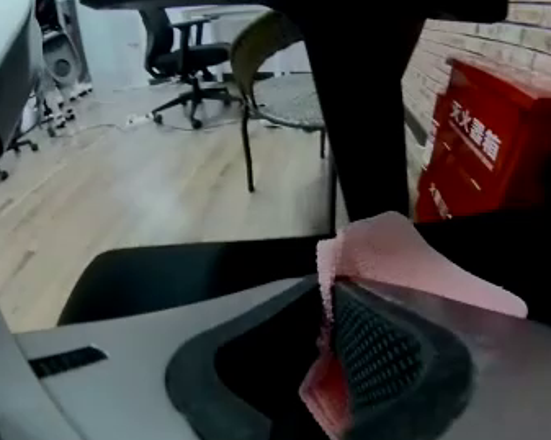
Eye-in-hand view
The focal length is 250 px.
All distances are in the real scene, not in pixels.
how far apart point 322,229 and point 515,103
I'd say 24.9 inches.
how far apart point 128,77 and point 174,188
I'd say 99.2 inches.
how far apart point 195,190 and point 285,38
I'd say 30.2 inches.
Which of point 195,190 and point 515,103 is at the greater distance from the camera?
I think point 195,190.
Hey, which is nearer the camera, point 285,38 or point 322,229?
Point 285,38 is in front.
